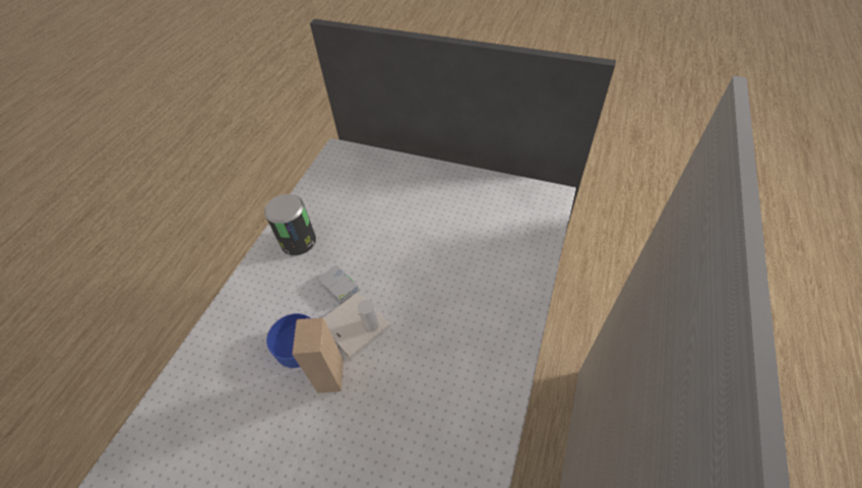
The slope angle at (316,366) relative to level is 90 deg.
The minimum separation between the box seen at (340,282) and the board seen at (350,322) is 0.6cm.
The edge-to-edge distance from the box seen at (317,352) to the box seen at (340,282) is 10.8cm.
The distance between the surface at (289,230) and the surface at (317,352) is 30.8cm.
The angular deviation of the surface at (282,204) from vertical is 90 deg.
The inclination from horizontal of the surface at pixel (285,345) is 0 deg.
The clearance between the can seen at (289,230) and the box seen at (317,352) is 23.9cm.
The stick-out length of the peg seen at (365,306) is 6.4cm.
